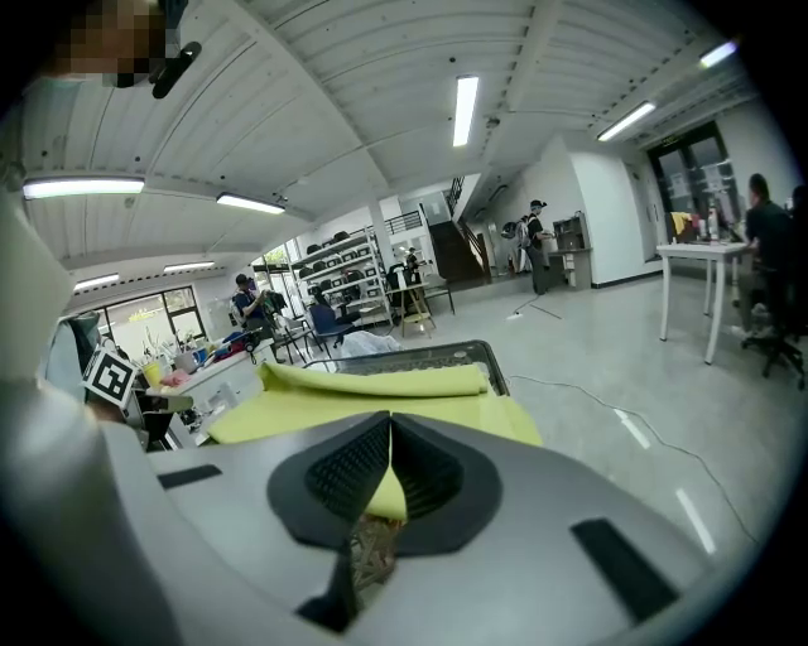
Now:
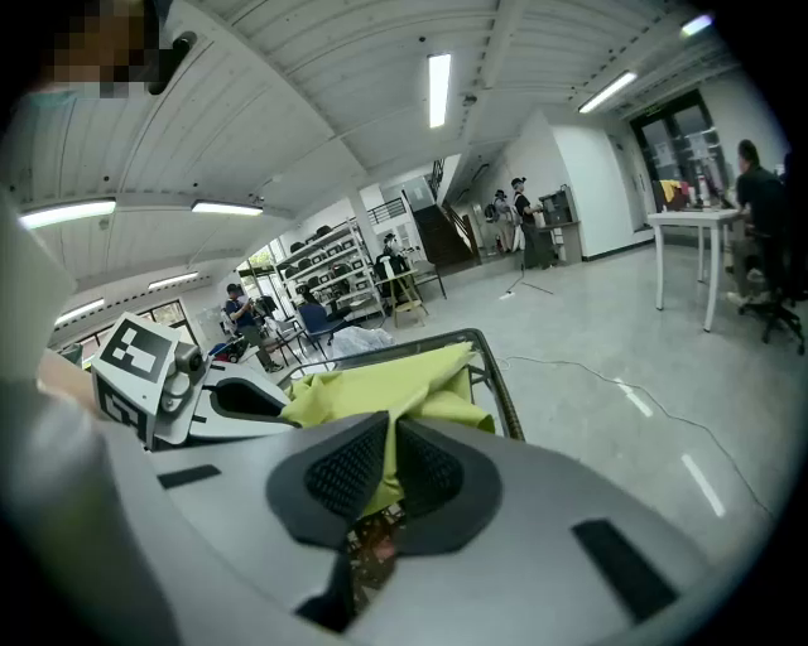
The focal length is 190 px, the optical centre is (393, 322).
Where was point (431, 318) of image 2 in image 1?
[437, 332]
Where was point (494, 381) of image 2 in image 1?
[499, 390]
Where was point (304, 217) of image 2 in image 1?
[323, 221]
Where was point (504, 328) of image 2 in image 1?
[509, 347]
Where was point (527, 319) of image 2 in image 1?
[532, 341]
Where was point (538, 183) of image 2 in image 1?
[553, 207]
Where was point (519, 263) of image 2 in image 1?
[529, 285]
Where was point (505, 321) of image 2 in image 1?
[511, 340]
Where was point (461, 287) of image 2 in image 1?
[470, 304]
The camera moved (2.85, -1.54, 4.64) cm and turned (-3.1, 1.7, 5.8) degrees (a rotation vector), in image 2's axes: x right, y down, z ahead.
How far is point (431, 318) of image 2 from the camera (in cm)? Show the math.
In image 1: (437, 332)
Lens distortion: small
With the camera's turn undone = (437, 332) rotated by (3.1, -1.7, -5.8) degrees = (431, 318)
Parallax in x = 431 - 431 = 0 px, too small to triangulate
Estimated depth ≈ 255.3 cm
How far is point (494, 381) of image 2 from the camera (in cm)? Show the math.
In image 1: (499, 390)
Lens distortion: too large to triangulate
Estimated depth ≈ 26.7 cm
